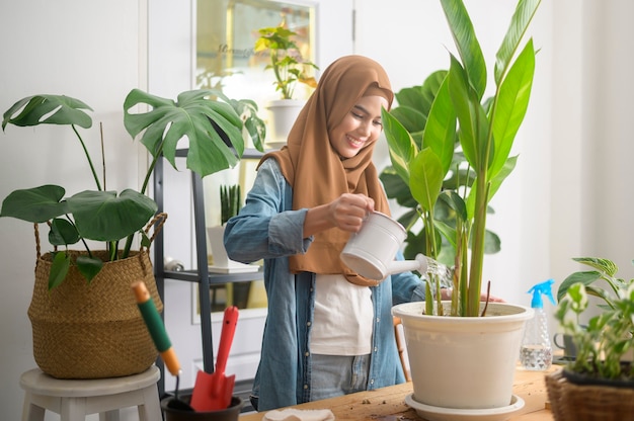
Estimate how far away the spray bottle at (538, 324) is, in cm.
172.4
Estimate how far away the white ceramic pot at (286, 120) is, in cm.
265.0
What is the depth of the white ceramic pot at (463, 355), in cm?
112.9
